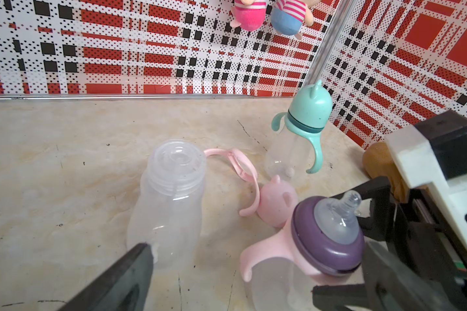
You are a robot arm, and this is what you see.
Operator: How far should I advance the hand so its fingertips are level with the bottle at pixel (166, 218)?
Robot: 9.0 cm in the pointing direction.
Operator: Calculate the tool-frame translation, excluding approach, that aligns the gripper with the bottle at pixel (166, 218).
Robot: Move 8.5 cm to the left and 7.7 cm down.
